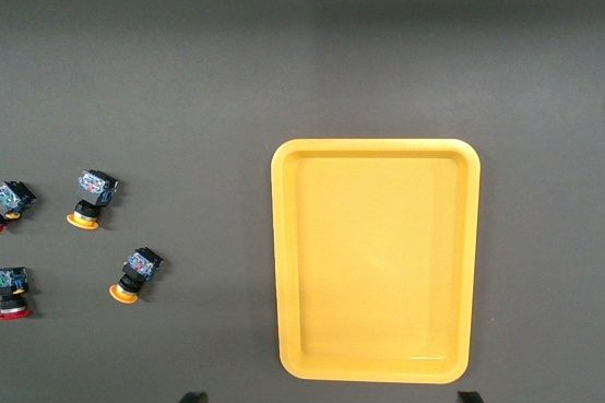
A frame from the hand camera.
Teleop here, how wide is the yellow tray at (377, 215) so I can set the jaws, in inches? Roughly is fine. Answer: About 10 inches.
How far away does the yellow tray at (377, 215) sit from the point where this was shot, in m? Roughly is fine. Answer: About 0.58 meters.
